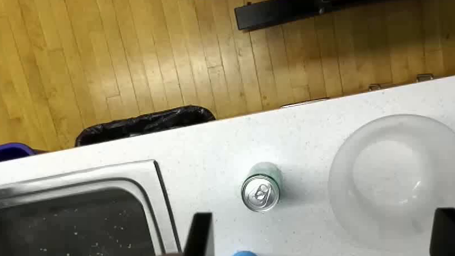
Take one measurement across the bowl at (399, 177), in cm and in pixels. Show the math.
True size ≈ 18.9 cm
Edges: (393, 115), (408, 236)
Size in pixels = √((408 - 393)² + (236 - 115)²) = 122 px
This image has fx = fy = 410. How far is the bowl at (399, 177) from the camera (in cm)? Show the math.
Distance = focal length · true size / size in pixels = 410 · 18.9 / 122 = 63.5 cm
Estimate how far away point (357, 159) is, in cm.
65.4
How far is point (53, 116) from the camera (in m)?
1.601
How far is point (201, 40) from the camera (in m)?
1.487
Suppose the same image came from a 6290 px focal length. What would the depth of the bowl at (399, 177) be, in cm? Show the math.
Distance = focal length · true size / size in pixels = 6290 · 18.9 / 122 = 974.4 cm
